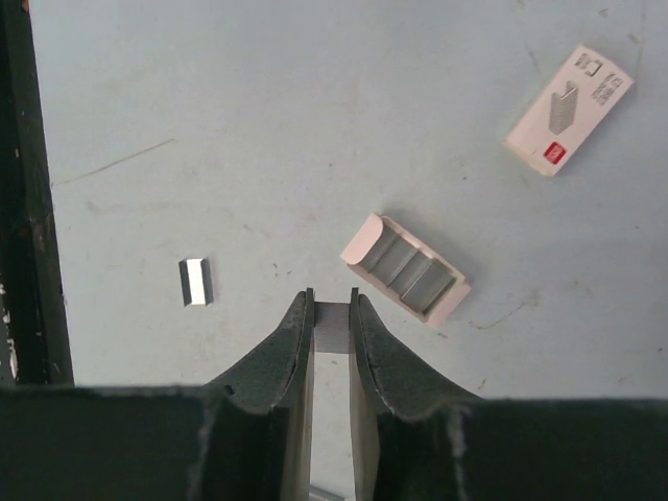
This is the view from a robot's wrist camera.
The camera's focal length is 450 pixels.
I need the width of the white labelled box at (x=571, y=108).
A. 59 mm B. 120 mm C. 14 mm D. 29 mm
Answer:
D
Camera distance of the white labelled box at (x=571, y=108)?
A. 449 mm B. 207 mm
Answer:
B
